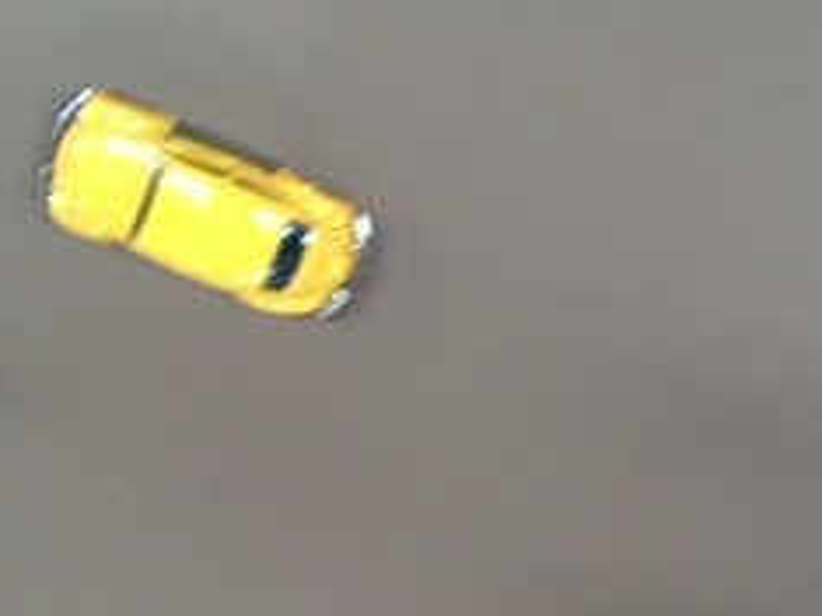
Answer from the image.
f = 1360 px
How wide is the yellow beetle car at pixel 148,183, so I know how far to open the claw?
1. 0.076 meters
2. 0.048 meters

2

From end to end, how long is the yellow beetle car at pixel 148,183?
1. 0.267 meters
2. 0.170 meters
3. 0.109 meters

3

